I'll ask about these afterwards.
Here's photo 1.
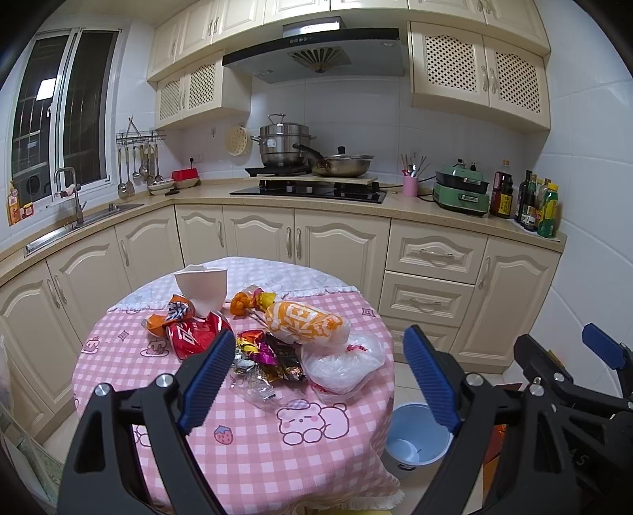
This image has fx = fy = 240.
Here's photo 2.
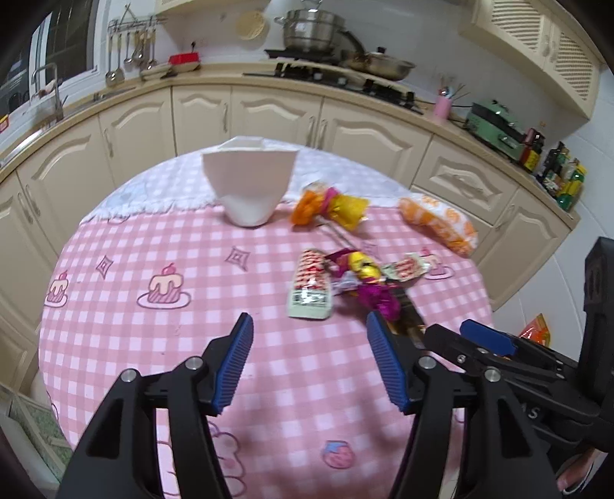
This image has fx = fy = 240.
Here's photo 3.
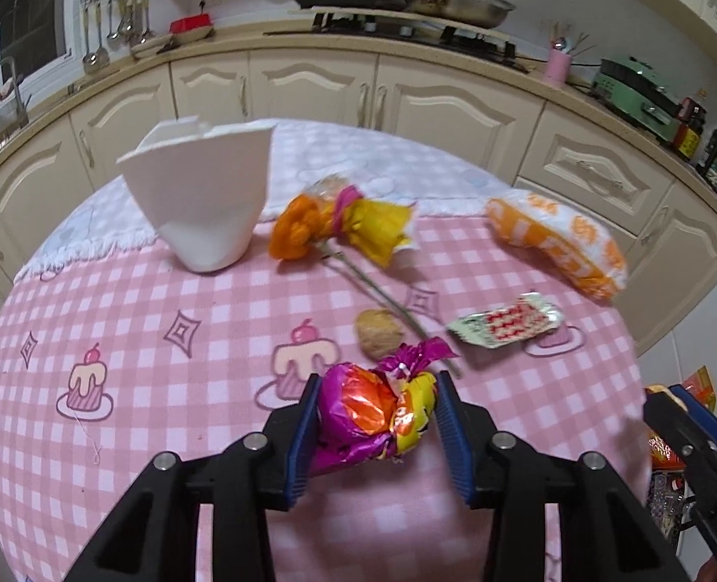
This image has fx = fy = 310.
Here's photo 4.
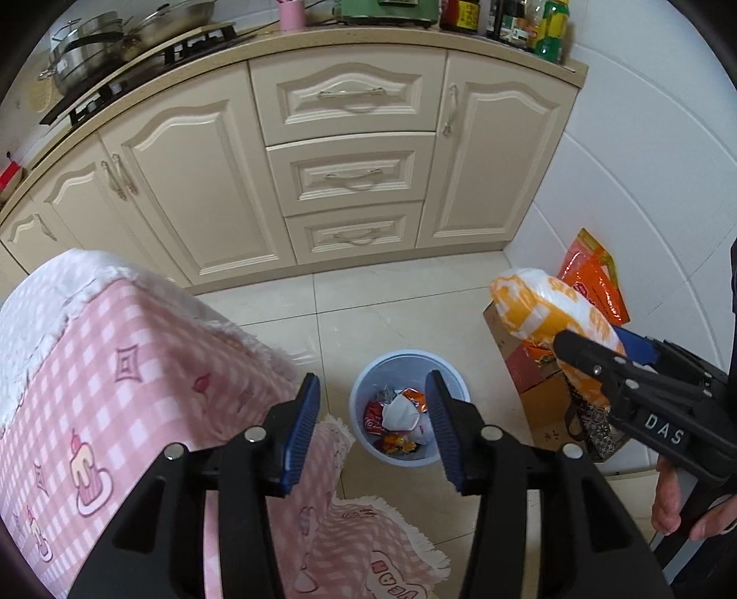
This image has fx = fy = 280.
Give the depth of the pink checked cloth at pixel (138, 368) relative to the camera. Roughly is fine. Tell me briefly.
Roughly 11 centimeters from the viewpoint.
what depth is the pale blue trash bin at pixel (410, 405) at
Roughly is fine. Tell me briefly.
Depth: 72 centimeters.
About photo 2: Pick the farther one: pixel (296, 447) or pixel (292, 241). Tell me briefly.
Pixel (292, 241) is further away.
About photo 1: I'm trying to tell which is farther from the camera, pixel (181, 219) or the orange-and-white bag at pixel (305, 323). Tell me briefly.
That's pixel (181, 219).
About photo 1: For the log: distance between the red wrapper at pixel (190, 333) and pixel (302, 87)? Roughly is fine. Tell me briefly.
Straight line: 158 centimeters.
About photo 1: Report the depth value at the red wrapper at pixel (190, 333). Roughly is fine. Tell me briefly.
The camera is 32 centimeters from the red wrapper at pixel (190, 333).
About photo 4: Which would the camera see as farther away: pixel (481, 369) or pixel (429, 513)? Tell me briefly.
pixel (481, 369)
